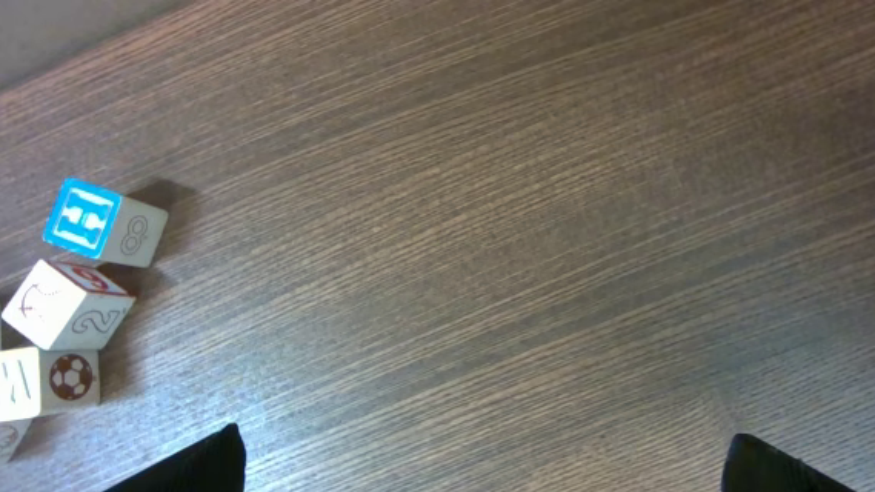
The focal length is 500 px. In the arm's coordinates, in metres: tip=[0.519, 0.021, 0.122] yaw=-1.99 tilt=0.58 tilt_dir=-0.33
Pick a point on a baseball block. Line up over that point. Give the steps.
Baseball block: pixel (46, 378)
Where the gripper would land: (502, 396)
Gap right in the image ≈ -0.195 m
Gap up in the image ≈ 0.005 m
Image right, in the arm's axes = (cos(yaw), sin(yaw)) = (cos(-1.99), sin(-1.99)) = (-0.407, -0.913)
Image up, in the arm's axes = (-sin(yaw), cos(yaw)) = (0.913, -0.407)
Move = gap right × image right + gap up × image up = -0.195 × (-0.407, -0.913) + 0.005 × (0.913, -0.407) = (0.084, 0.176) m
New position = tip + move = (0.519, 0.021) + (0.084, 0.176) = (0.603, 0.197) m
Distance to move = √(0.084² + 0.176²) = 0.195 m
Lined up already (within 0.02 m)? 0.195 ≥ 0.02, so no
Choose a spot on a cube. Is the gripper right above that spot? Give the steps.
Cube: pixel (105, 225)
Where the gripper would land: (502, 396)
Gap right in the image ≈ -0.173 m
Gap up in the image ≈ 0.072 m
Image right, in the arm's axes = (cos(yaw), sin(yaw)) = (cos(-1.99), sin(-1.99)) = (-0.407, -0.913)
Image up, in the arm's axes = (-sin(yaw), cos(yaw)) = (0.913, -0.407)
Move = gap right × image right + gap up × image up = -0.173 × (-0.407, -0.913) + 0.072 × (0.913, -0.407) = (0.136, 0.129) m
New position = tip + move = (0.519, 0.021) + (0.136, 0.129) = (0.655, 0.150) m
Distance to move = √(0.136² + 0.129²) = 0.187 m
Lined up (within 0.02 m)? 0.187 ≥ 0.02, so no
